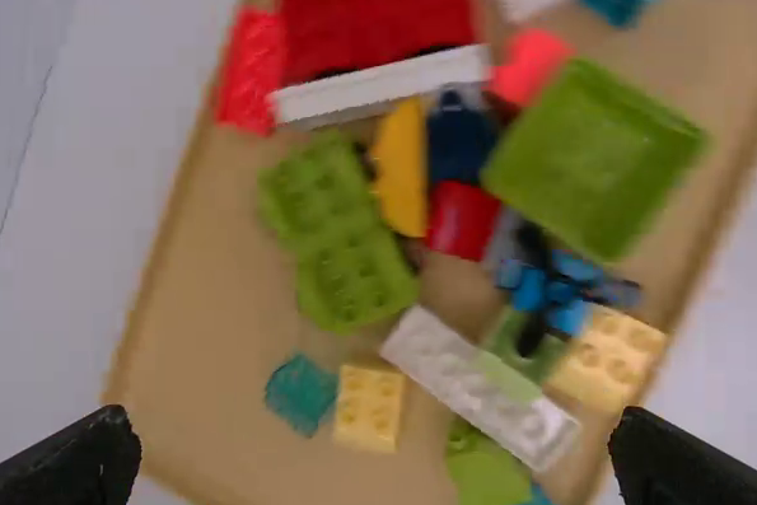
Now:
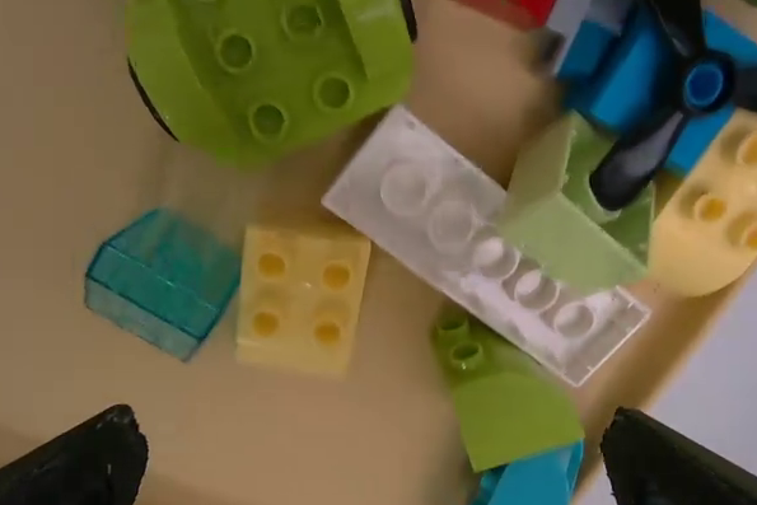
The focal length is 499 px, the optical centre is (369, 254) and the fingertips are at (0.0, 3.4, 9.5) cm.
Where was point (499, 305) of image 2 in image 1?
[485, 416]
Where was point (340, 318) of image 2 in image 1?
[388, 415]
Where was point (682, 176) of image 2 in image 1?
[570, 339]
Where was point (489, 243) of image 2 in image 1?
[471, 377]
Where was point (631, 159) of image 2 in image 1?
[535, 330]
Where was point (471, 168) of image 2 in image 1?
[456, 336]
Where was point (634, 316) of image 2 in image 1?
[573, 428]
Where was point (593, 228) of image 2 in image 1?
[509, 369]
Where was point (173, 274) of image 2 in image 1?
[306, 388]
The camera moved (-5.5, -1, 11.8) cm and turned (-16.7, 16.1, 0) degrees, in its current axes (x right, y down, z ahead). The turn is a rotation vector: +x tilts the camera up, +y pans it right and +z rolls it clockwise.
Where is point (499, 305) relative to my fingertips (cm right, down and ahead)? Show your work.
Same point in image 1: (485, 416)
Lens distortion: small
With the camera's turn undone = (485, 416) rotated by (16.7, -16.1, 0) degrees = (340, 262)
Shift in x = 340 - 499 = -159 px
Pixels from centre = 340 - 369 = -29 px
Depth = (focal length * move right - pixels from centre * move ahead) / shift = (499 * (-5.5) - (-29) * 11.8) / (-159) = (-2744.5 - (-342.2)) / (-159) = -2402.3 / (-159) = 15.1 cm
Right of the camera = (x - centre x) * depth / focal length = (499 - 369) * 15.1 / 499 = 3.9 cm
Down from the camera = (y - centre y) * depth / focal length = (305 - 254) * 15.1 / 499 = 1.5 cm
From the fingertips = (right, down, depth) - fingertips = (3.9, 1.5, 15.1) - (0.0, 3.4, 9.5) = (3.9, -1.9, 5.6) cm
Would the fingertips close on that exact spot? no
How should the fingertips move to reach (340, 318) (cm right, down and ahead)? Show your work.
Same point in image 1: (388, 415)
Lens distortion: small
With the camera's turn undone = (388, 415) rotated by (16.7, -16.1, 0) degrees = (247, 266)
Shift in x = 247 - 340 = -93 px
Pixels from centre = 247 - 369 = -122 px
Depth = (focal length * move right - pixels from centre * move ahead) / shift = (499 * (-5.5) - (-122) * 11.8) / (-93) = (-2744.5 - (-1439.6)) / (-93) = -1304.9 / (-93) = 14.0 cm
Right of the camera = (x - centre x) * depth / focal length = (340 - 369) * 14.0 / 499 = -0.8 cm
Down from the camera = (y - centre y) * depth / focal length = (318 - 254) * 14.0 / 499 = 1.8 cm
From the fingertips = (right, down, depth) - fingertips = (-0.8, 1.8, 14.0) - (0.0, 3.4, 9.5) = (-0.8, -1.6, 4.5) cm
Would the fingertips close on that exact spot? no
